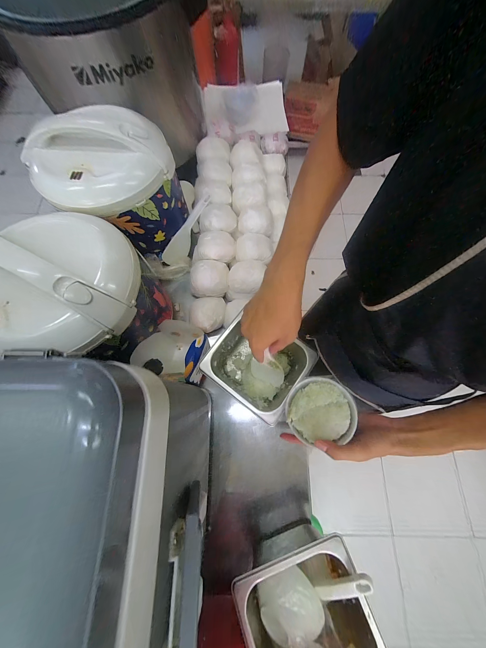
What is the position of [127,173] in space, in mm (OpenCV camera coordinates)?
(-216, -282, 397)

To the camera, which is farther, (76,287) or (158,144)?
(158,144)

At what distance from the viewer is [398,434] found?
29.8cm

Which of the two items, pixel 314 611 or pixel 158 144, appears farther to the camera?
pixel 158 144

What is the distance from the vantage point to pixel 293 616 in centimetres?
28.1

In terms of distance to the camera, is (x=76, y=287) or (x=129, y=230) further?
(x=129, y=230)

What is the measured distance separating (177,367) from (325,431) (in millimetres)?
338

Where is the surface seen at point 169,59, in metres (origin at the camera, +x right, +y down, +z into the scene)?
(-0.194, -0.703, 0.566)

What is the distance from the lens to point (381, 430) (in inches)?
11.96

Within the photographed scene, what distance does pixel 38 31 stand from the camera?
1.275 ft

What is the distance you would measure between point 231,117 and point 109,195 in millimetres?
647

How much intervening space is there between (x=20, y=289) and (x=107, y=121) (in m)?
0.315

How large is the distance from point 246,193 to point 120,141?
278 mm

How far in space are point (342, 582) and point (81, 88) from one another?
96.4cm

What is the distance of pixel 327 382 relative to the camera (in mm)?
336

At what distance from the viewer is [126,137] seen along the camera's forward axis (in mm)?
364

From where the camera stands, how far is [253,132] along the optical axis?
656 mm

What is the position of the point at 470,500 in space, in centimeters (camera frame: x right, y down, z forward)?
(128.5, 99.9, 120.5)

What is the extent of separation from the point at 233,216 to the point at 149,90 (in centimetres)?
31.0

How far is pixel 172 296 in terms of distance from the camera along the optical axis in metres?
0.548

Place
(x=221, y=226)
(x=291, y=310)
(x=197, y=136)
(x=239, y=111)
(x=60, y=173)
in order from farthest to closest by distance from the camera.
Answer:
(x=239, y=111) → (x=197, y=136) → (x=221, y=226) → (x=60, y=173) → (x=291, y=310)

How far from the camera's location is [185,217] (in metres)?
0.530

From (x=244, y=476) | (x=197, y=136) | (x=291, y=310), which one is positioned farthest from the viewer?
(x=197, y=136)
